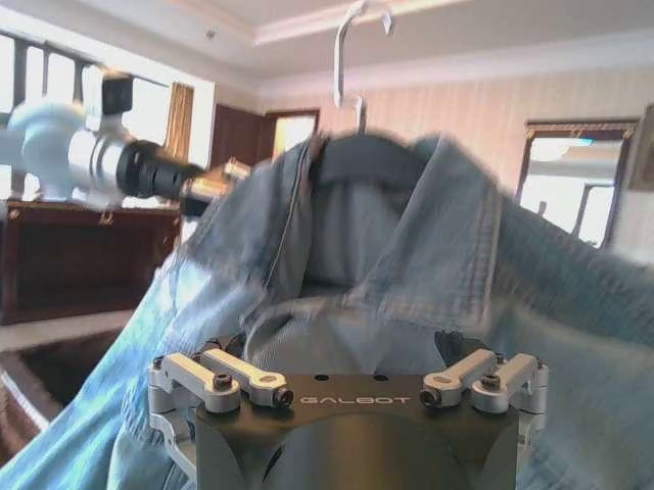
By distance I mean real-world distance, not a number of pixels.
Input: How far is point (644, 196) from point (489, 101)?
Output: It comes to 1.40 meters.
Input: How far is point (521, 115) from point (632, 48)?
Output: It comes to 0.80 meters.
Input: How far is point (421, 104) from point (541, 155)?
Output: It comes to 1.24 meters.
